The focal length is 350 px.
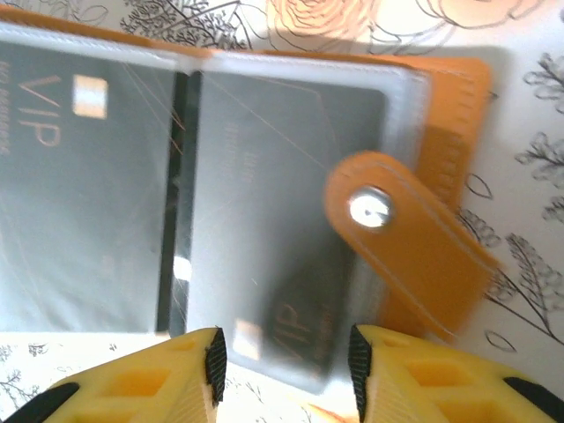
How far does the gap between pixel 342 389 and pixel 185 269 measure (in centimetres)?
5.9

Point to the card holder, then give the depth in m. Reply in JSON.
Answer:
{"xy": [445, 115], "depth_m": 0.076}

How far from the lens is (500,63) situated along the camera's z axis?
0.07 m

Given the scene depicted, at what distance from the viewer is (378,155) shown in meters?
0.07

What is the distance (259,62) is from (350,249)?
0.174 feet

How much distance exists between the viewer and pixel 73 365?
191mm

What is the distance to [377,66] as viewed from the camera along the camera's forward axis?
3.08 inches

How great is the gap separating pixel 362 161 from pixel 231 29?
68mm

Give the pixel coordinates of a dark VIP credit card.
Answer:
[80,176]

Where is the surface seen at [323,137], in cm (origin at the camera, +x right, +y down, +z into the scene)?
(1.0, -1.8, 8.4)

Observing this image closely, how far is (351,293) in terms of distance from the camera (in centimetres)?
9.0

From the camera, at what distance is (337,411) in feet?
0.34

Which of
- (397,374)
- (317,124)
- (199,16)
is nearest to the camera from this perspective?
(397,374)

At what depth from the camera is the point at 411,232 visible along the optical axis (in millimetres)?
74

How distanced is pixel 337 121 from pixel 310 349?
0.206 ft

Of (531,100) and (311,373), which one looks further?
(311,373)

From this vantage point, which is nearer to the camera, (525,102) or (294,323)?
(525,102)

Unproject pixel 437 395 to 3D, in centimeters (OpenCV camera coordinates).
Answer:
(2.6, 3.2, 5.8)

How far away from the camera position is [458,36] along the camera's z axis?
7.8cm
